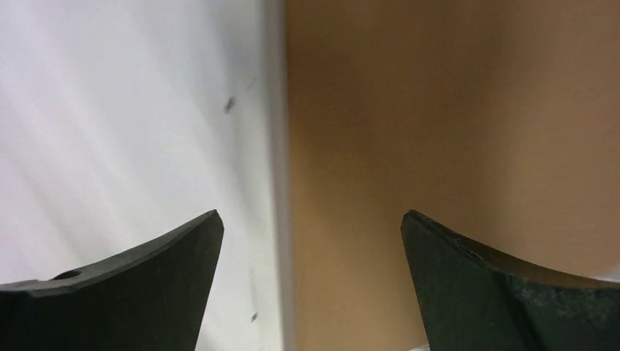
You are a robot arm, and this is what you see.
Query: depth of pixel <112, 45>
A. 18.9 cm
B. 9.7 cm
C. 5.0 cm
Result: A
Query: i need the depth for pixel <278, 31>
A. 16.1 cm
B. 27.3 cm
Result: A
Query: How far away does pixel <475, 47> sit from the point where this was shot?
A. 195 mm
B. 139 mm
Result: B
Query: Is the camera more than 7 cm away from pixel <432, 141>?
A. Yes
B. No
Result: A
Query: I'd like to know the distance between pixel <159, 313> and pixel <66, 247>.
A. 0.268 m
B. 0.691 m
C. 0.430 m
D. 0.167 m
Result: A
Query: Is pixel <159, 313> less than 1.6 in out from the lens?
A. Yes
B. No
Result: B
